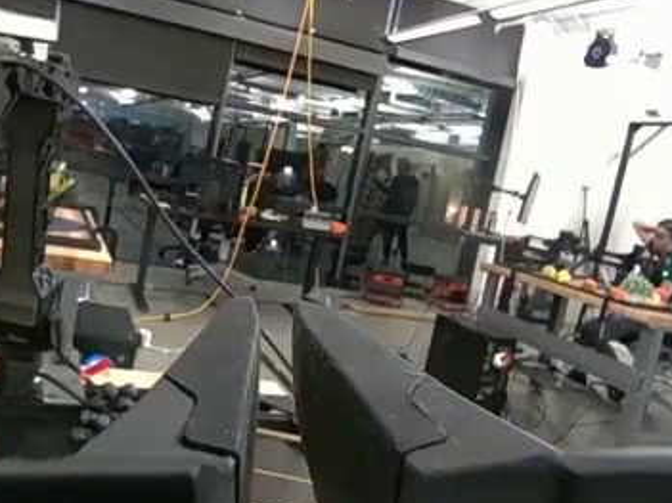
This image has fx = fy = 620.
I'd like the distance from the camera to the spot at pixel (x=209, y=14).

15.0 ft

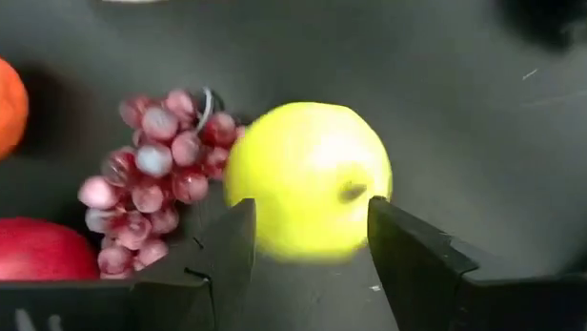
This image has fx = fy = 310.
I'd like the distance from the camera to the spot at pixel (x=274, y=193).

0.4 ft

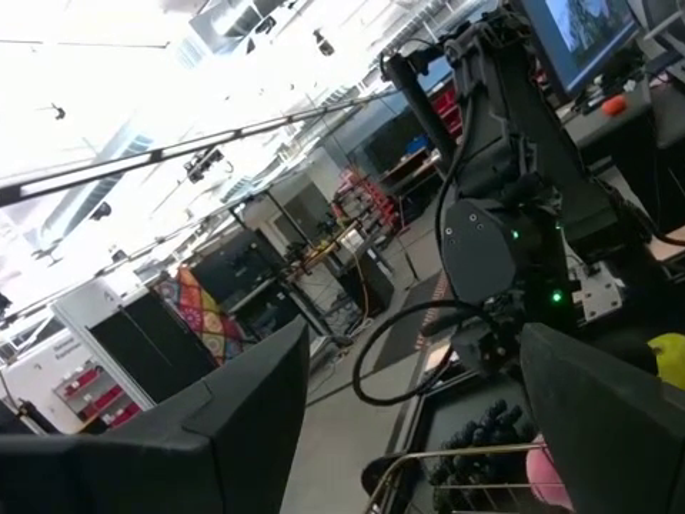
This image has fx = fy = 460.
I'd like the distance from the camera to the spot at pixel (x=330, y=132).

18.0 ft

